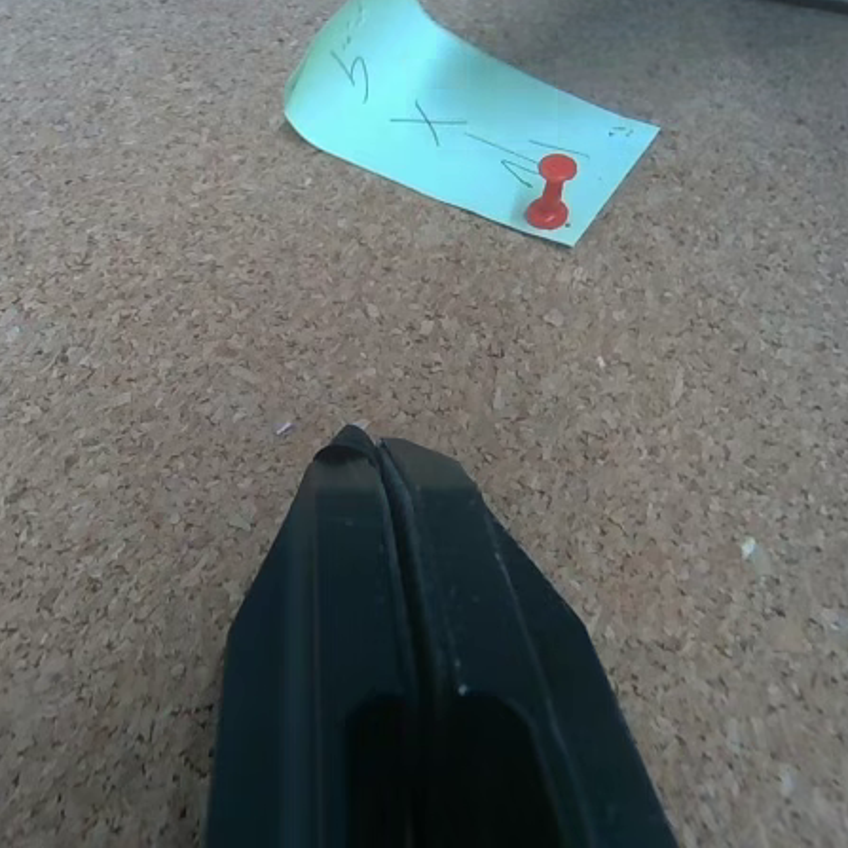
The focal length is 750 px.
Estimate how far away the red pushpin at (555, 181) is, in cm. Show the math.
Physical span ≈ 1.4 cm
Opposite edges: (542, 229), (563, 154)
Span in pixels = √((563 − 542)² + (229 − 154)²) = 78 px
Distance from the camera = focal length × physical span ÷ span in pixels = 750 × 1.4 ÷ 78 = 13.5 cm
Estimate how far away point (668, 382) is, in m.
0.120
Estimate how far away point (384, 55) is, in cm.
17.8
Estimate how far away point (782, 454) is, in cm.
11.2
